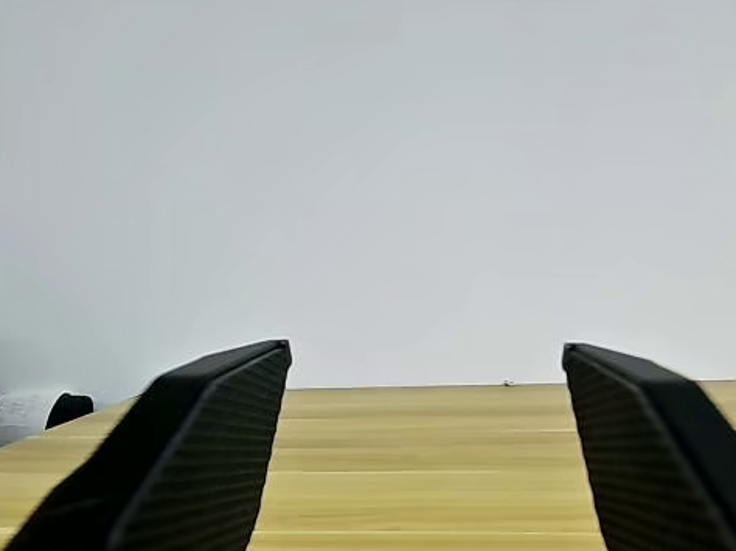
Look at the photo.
I need to know which is nearer the camera, the spot at pixel (249, 511) or the spot at pixel (42, 350).
=> The spot at pixel (249, 511).
I need to know which of the spot at pixel (62, 455) and the spot at pixel (112, 370) is farther from the camera.
=> The spot at pixel (112, 370).
In this picture, how far from the camera is the spot at pixel (45, 412) in centimeters? No need to be exact.
=> Around 88 cm.
